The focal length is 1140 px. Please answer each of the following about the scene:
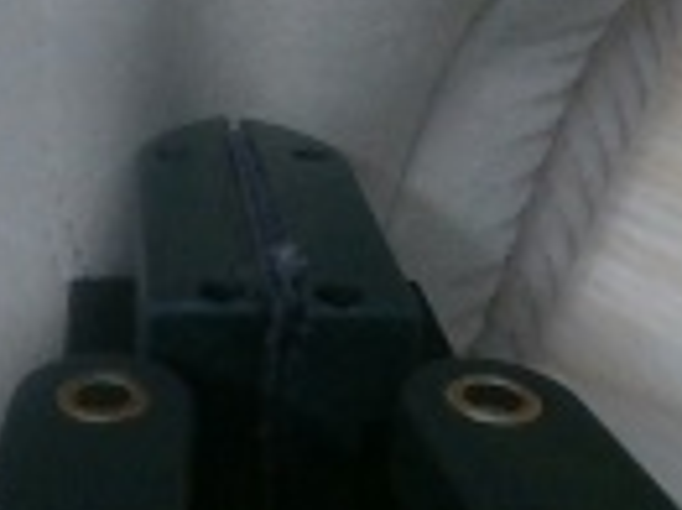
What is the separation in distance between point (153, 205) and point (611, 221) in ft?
0.158

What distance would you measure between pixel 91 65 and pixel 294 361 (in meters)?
0.049

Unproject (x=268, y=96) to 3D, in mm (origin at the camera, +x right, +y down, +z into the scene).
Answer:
(-7, -16, 111)

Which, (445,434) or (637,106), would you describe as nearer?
(445,434)

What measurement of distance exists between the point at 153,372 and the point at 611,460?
2.8 cm

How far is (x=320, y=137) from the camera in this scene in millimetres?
108

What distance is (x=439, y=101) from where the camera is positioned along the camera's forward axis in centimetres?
10.9

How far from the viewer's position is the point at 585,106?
0.347 ft

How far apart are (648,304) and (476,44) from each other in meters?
0.032

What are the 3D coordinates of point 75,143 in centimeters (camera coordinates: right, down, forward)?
(-2.6, -1.1, 11.0)

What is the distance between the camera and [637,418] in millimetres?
118

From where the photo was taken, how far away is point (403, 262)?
0.102 metres

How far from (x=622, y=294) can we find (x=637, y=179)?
1.2cm

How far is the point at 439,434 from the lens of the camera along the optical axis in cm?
7.2

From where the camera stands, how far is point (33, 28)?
0.115m

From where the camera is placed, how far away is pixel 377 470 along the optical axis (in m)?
0.080

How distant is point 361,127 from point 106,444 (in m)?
0.051

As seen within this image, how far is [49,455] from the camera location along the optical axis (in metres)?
0.064

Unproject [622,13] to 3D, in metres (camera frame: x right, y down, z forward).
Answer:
(0.025, -0.022, 0.109)
